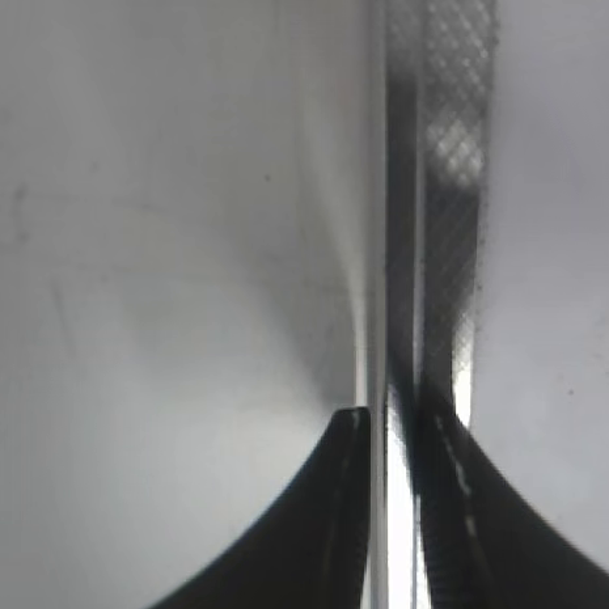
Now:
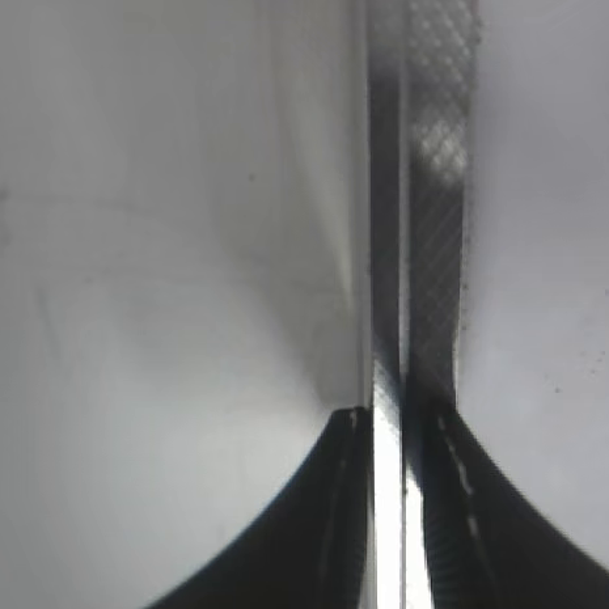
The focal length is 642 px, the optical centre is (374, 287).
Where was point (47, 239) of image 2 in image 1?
[55, 238]
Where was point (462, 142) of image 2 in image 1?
[479, 143]
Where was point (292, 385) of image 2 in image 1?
[299, 386]
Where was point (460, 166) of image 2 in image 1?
[476, 168]
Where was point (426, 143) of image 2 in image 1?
[442, 144]
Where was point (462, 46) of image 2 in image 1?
[480, 48]
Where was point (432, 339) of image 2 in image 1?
[441, 342]
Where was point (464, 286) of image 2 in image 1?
[473, 288]
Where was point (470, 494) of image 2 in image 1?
on the gripper
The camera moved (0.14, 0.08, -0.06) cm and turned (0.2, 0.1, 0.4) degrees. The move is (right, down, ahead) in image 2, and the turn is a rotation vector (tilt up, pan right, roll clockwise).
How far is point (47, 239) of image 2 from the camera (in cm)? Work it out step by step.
In image 1: (55, 238)
Lens distortion: small
Without the rotation = (55, 238) rotated by (-0.2, -0.1, -0.4) degrees = (53, 242)
Disparity in x = 53 - 47 = 6 px, too small to triangulate
Depth by eye ~ 11.3 cm
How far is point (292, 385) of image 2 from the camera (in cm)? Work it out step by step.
In image 1: (299, 386)
Lens distortion: small
Without the rotation = (299, 386) rotated by (-0.2, -0.1, -0.4) degrees = (299, 389)
Disparity in x = 299 - 292 = 7 px, too small to triangulate
Depth by eye ~ 12.8 cm
